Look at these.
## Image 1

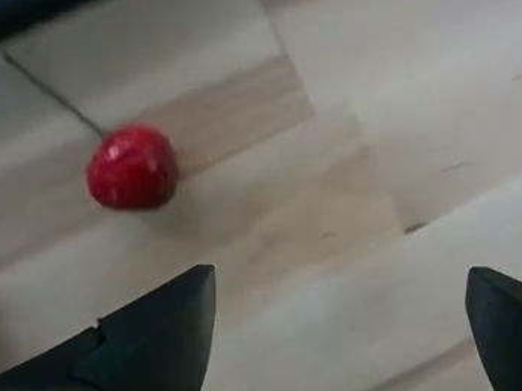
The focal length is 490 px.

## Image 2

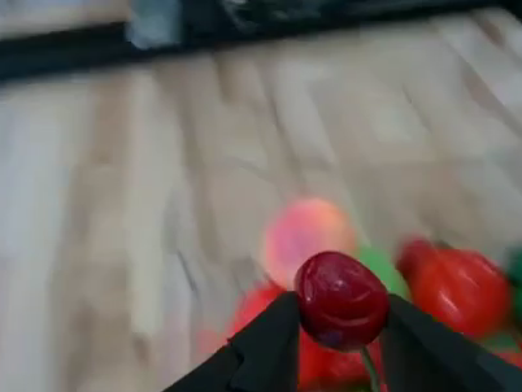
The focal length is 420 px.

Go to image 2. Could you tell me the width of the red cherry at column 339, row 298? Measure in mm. That'd be about 25 mm.
